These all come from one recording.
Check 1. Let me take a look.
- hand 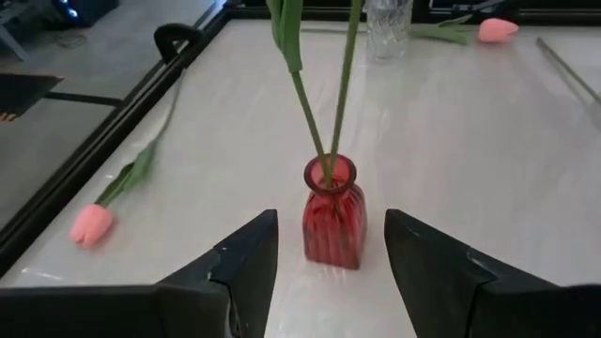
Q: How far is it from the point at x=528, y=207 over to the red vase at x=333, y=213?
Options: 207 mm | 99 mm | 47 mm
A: 207 mm
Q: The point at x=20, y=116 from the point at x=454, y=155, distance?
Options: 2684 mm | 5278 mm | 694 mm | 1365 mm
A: 2684 mm
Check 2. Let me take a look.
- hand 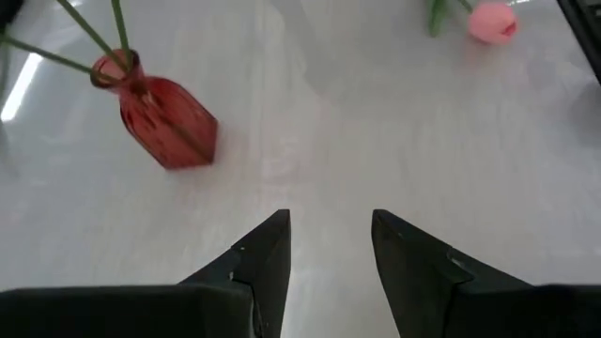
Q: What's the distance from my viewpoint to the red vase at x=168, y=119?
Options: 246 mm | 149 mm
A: 246 mm
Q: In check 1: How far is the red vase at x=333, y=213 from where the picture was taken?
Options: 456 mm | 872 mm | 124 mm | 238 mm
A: 238 mm
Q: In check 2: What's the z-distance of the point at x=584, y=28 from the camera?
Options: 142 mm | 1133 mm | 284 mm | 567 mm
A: 284 mm
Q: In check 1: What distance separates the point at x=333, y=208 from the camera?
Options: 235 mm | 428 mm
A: 235 mm
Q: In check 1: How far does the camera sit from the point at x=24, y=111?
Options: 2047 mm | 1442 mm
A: 2047 mm
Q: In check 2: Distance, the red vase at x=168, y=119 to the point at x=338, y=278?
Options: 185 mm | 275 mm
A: 185 mm
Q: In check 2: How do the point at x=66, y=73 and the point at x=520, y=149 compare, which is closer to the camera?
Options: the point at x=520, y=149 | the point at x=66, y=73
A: the point at x=520, y=149
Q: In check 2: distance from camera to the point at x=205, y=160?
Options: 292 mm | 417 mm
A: 292 mm
